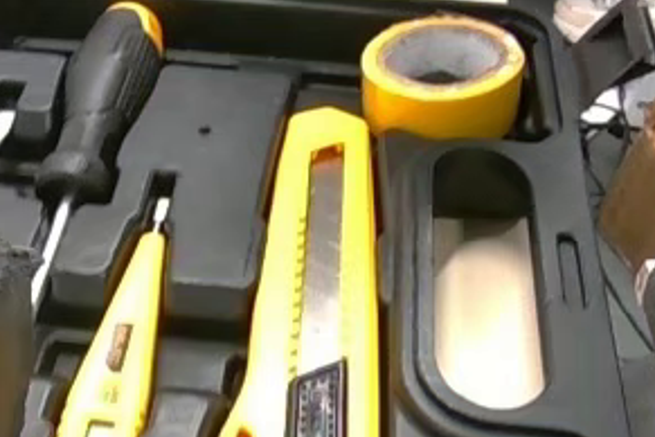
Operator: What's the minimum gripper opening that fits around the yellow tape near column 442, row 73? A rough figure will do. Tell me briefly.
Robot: Approximately 4 centimetres.
